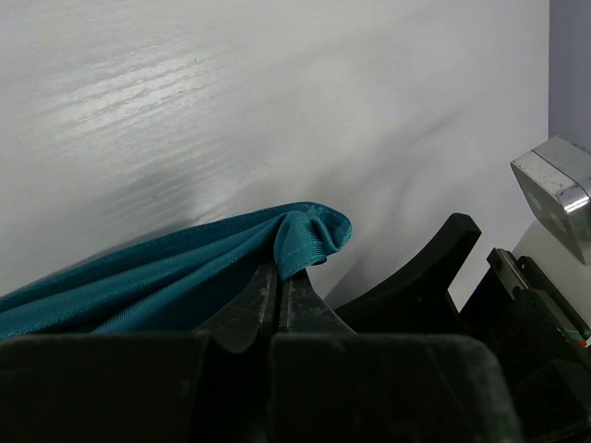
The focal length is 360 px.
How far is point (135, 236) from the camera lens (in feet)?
0.518

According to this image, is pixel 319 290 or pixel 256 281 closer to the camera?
pixel 256 281

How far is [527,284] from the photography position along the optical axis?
17.3cm

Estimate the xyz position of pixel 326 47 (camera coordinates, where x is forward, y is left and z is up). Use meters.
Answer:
(0.210, -0.017, 0.105)

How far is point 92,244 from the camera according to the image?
0.148 metres

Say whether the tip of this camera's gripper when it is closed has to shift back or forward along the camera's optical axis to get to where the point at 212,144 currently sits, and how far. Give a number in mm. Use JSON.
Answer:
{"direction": "forward", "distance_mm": 25}

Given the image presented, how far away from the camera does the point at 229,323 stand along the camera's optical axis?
8.2 centimetres

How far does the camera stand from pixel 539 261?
17.5 cm

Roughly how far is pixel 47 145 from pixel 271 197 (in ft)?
0.345

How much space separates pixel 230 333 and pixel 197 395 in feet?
0.131

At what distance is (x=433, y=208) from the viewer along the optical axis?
315mm

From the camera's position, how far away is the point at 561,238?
0.159 m

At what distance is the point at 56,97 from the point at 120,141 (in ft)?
0.085

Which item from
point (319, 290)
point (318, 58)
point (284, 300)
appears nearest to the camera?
point (284, 300)

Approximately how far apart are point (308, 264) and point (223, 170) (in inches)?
3.17

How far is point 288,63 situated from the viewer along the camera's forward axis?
0.195m

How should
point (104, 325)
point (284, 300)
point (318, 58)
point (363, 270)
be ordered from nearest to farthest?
point (284, 300) < point (104, 325) < point (318, 58) < point (363, 270)

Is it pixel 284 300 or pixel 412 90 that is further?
pixel 412 90

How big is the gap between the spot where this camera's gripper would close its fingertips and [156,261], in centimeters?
5.5

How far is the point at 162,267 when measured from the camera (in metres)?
0.151

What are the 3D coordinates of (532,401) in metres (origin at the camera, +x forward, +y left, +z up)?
(0.131, -0.086, -0.064)

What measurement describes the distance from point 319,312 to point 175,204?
0.105 meters

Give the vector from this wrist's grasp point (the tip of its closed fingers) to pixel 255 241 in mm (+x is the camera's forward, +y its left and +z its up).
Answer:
(2, 12, 10)

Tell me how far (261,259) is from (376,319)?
10.7 cm

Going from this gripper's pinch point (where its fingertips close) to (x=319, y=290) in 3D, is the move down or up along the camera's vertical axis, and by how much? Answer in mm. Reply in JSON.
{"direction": "down", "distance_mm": 26}

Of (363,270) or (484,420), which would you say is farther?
(363,270)

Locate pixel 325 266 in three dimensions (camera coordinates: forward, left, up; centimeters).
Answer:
(23.9, -1.8, -2.6)
